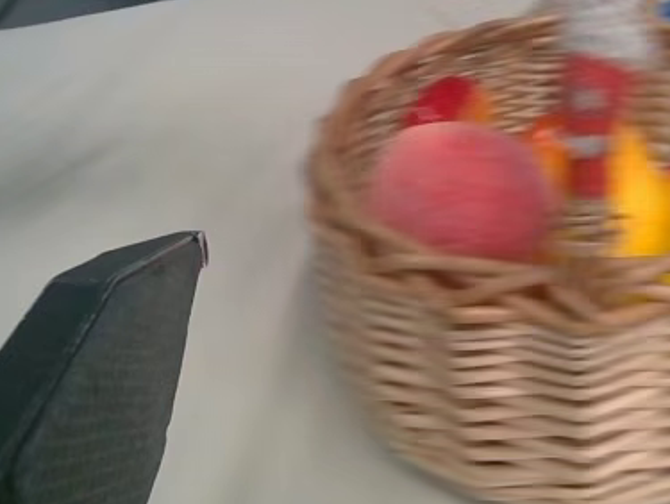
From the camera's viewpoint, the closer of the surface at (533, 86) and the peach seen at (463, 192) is the peach seen at (463, 192).
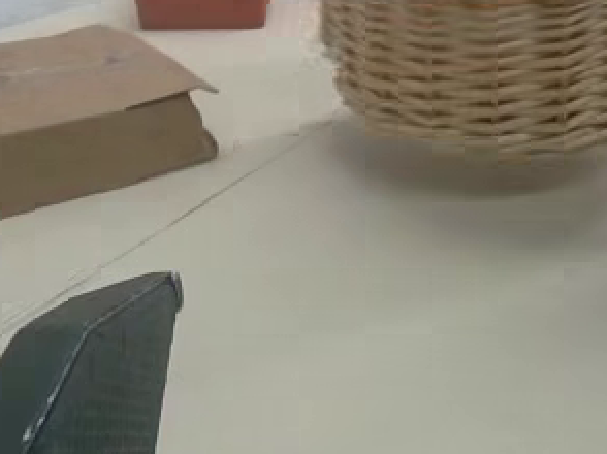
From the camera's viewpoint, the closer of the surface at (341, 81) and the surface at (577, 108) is the surface at (577, 108).
